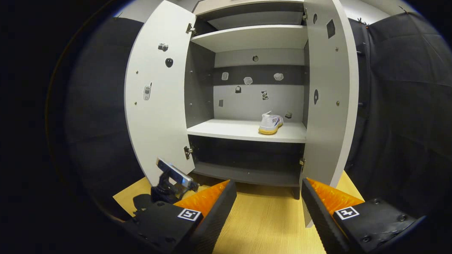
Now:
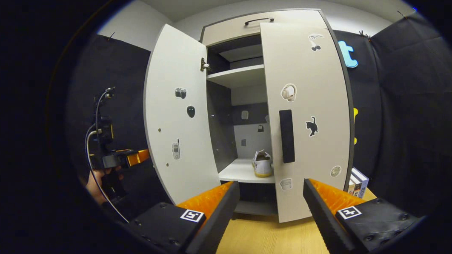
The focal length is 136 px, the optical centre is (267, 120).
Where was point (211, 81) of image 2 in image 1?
[196, 43]
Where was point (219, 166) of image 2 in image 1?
[189, 121]
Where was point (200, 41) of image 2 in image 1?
[192, 11]
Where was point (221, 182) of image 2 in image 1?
[188, 137]
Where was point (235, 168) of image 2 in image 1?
[209, 126]
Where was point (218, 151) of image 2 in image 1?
[191, 105]
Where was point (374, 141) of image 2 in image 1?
[359, 123]
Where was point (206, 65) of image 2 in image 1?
[192, 29]
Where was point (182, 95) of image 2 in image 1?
[164, 49]
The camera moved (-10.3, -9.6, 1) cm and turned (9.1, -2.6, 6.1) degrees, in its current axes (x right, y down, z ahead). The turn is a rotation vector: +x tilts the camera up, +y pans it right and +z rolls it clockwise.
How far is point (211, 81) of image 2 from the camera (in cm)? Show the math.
Match in image 1: (196, 43)
Lens distortion: too large to triangulate
Depth ≈ 51.1 cm
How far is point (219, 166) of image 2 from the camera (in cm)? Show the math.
Match in image 1: (189, 121)
Lens distortion: too large to triangulate
Depth ≈ 52.1 cm
